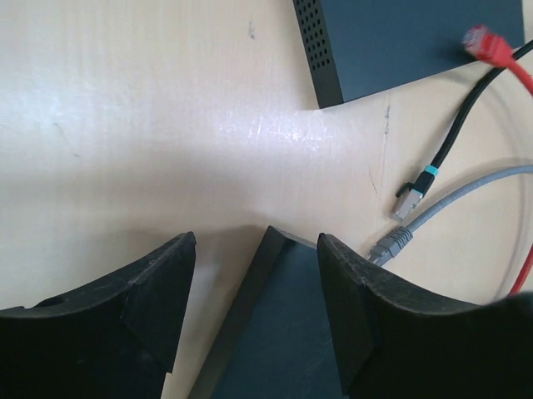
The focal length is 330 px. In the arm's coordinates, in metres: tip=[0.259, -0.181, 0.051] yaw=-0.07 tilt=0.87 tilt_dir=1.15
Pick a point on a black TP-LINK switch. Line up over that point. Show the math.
Black TP-LINK switch: at (367, 46)
Going straight down, the gripper lands at: (232, 227)
Offset right in the image: about 0.068 m
Offset up in the image: about 0.099 m
Image right, in the arm's axes = (cos(yaw), sin(yaw)) = (cos(-0.07), sin(-0.07)) = (0.998, -0.070)
Image up, in the arm's axes = (-sin(yaw), cos(yaw)) = (0.070, 0.998)
Move = offset right * image right + offset up * image up = 0.068 * (0.998, -0.070) + 0.099 * (0.070, 0.998) = (0.075, 0.094) m
Target = tip + move = (0.259, -0.181) + (0.075, 0.094) = (0.334, -0.087) m
Length of the move = sqrt(0.075^2 + 0.094^2) = 0.120 m
Lined up to begin with (within 0.02 m)? 0.120 >= 0.02, so no
